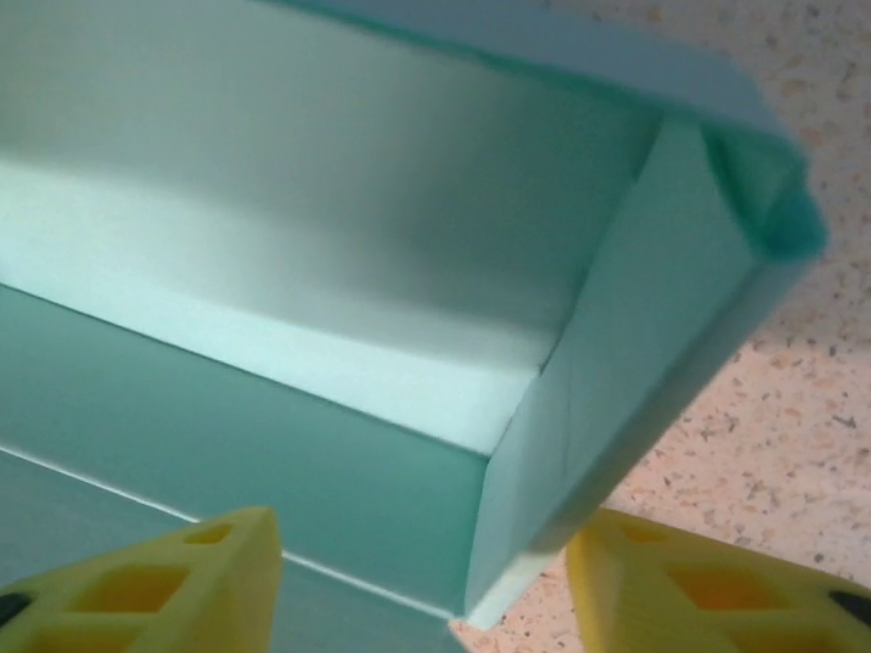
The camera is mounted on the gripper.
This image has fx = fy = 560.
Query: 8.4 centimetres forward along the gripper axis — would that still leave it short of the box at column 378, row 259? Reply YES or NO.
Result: NO
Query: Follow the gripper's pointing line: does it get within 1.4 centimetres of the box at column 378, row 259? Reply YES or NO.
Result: NO
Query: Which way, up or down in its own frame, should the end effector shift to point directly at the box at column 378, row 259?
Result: up
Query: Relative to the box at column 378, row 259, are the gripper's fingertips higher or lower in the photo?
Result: lower
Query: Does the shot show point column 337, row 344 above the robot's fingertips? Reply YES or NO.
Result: YES
